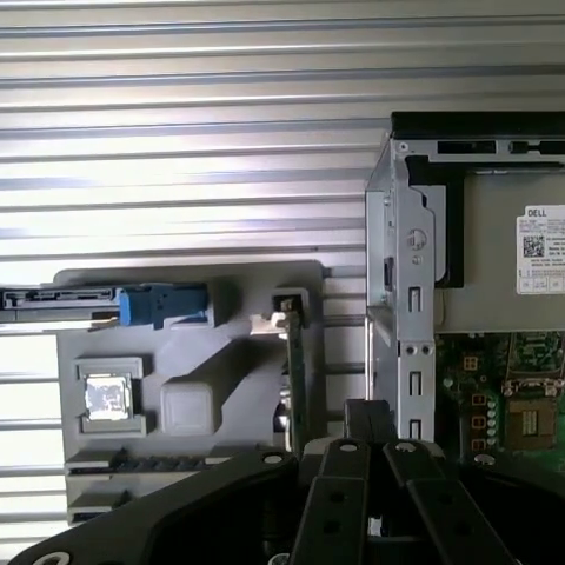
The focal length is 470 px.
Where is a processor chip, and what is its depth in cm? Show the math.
Location: (106, 393)
Edges: (85, 397), (131, 397)
Apparent span = 131 − 85 = 46 px
Actual span ≈ 3.6 cm
Distance from the camera = focal length × actual span / apparent span = 470 × 3.6 / 46 = 36.8 cm
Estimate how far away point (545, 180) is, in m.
0.221
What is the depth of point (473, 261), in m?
0.222
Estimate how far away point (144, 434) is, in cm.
36.5
